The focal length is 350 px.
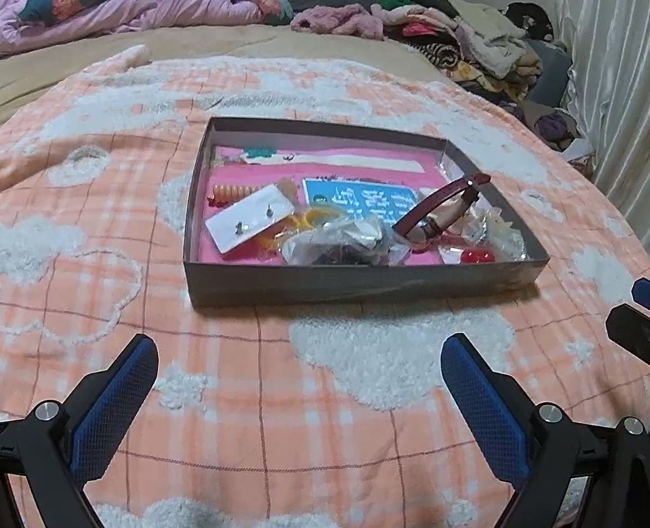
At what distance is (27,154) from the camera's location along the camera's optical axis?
0.873ft

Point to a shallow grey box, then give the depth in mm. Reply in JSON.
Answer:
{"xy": [354, 282], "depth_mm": 227}

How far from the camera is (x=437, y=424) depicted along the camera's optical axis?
19.6 centimetres

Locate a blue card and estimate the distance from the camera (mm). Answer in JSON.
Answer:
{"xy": [357, 199], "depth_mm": 333}

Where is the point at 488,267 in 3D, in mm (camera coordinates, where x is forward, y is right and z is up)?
(250, 127, -4)

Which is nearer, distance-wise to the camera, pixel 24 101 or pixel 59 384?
pixel 59 384

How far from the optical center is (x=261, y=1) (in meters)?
1.194

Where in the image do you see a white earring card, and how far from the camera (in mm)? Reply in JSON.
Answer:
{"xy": [250, 222], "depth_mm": 250}

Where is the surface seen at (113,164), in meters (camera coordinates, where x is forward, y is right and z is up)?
(0.308, -0.222, 0.104)

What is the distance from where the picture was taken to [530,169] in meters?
0.515

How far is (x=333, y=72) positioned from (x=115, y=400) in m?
0.797

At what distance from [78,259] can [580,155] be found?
1.783 m

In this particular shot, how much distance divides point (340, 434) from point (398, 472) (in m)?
0.043

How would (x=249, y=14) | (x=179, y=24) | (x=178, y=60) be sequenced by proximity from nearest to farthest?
(x=178, y=60) → (x=179, y=24) → (x=249, y=14)

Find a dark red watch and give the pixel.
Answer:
(440,214)

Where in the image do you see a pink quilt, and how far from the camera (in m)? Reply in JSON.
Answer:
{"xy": [116, 7], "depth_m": 0.925}

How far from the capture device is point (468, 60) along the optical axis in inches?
58.60

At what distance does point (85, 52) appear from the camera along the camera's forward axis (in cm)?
75.6

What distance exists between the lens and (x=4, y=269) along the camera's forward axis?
7.47 inches

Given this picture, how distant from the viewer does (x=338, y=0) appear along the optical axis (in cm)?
161.6

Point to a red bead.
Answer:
(477,254)

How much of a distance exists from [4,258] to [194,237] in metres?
0.175

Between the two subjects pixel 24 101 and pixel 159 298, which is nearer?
pixel 159 298
